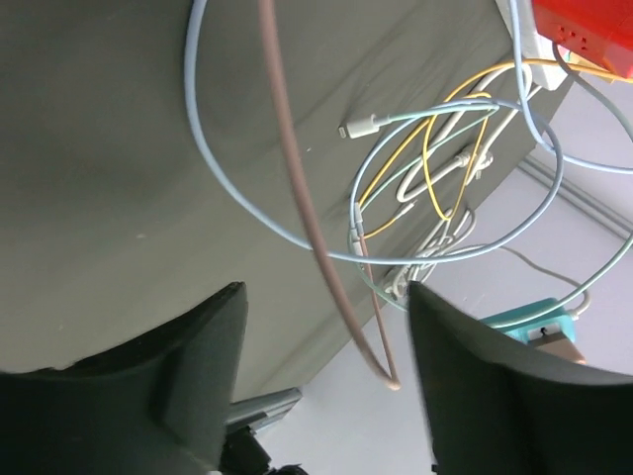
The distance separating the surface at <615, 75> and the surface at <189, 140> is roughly 23 cm.
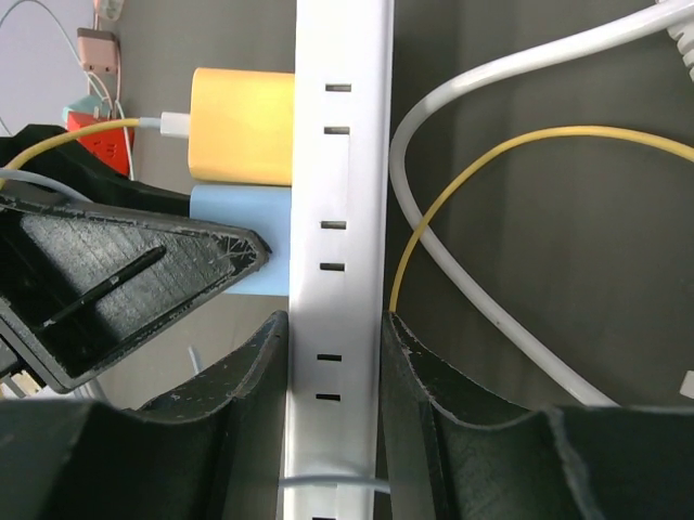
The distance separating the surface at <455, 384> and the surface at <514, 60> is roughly 12 cm.
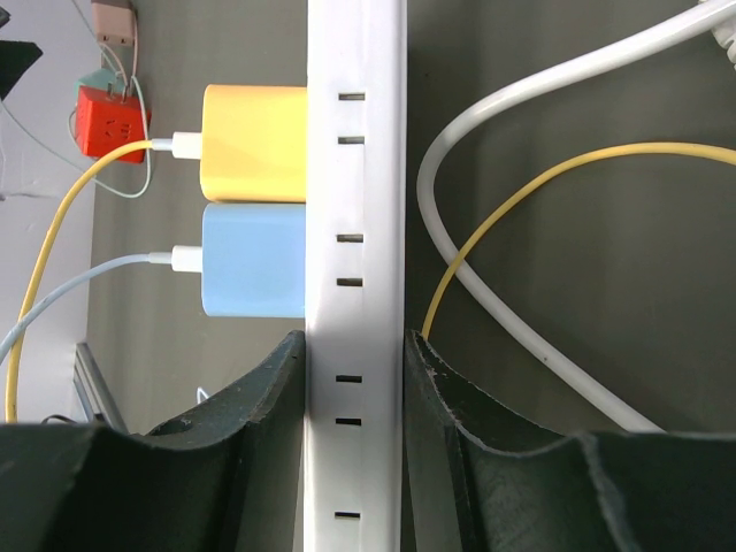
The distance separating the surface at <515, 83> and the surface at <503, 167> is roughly 3 cm.
